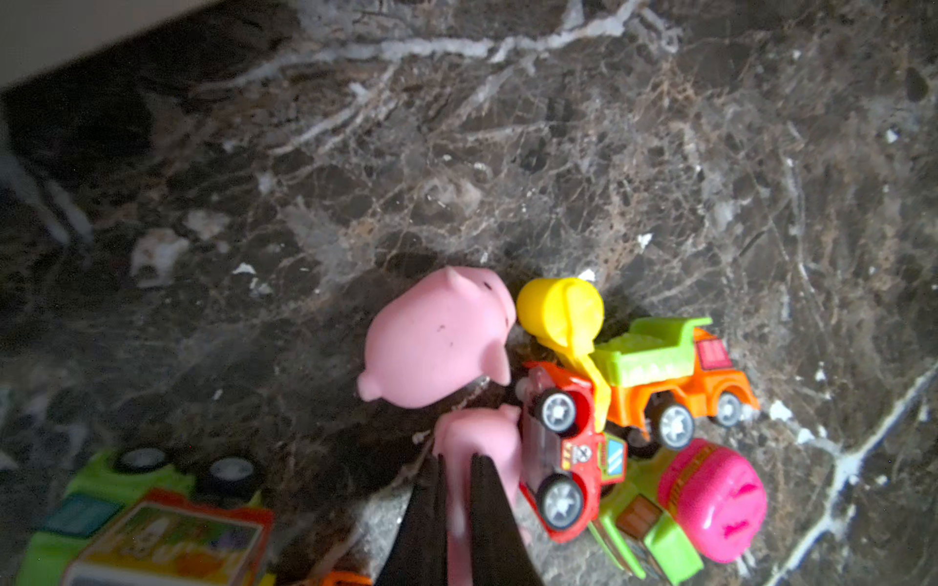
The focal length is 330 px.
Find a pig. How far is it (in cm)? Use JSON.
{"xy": [437, 334], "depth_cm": 8.7}
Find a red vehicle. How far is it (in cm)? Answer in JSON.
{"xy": [571, 458], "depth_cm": 9.3}
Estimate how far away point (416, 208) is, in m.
0.110
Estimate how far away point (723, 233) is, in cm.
13.8
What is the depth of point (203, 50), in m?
0.096
